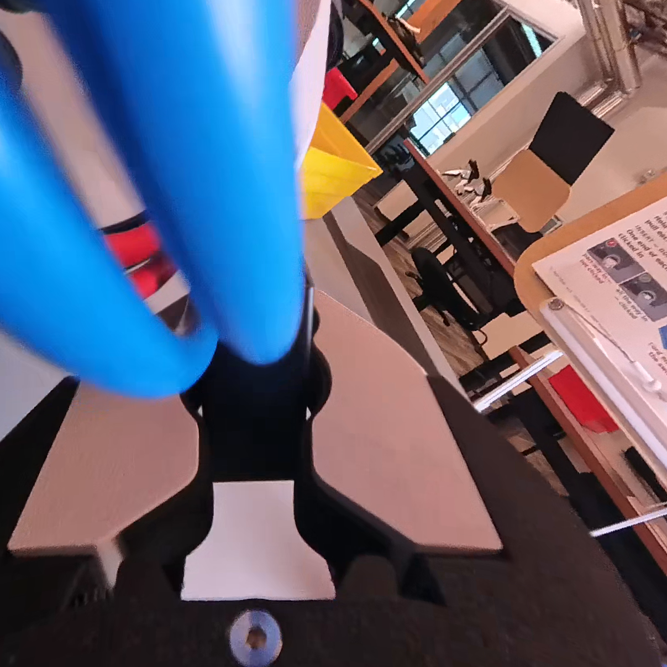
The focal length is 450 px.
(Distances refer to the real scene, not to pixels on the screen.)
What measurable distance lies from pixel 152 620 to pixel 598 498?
1.803 m

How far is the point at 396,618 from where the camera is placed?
54 millimetres

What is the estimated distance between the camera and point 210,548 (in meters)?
0.191

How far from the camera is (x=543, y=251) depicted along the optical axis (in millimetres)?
472

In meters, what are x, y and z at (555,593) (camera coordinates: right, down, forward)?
(0.027, 0.033, 0.064)

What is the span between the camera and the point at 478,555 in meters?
0.067

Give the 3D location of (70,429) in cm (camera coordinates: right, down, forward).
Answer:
(-4.8, 1.7, 7.4)

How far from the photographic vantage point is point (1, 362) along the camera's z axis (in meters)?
0.159

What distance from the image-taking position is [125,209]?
0.091 m

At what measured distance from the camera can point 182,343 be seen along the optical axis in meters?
0.066

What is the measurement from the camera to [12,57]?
0.078m

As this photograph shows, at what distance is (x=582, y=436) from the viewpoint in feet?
5.095

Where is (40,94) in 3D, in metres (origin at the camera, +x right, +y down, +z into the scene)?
(-0.062, -0.050, 0.083)
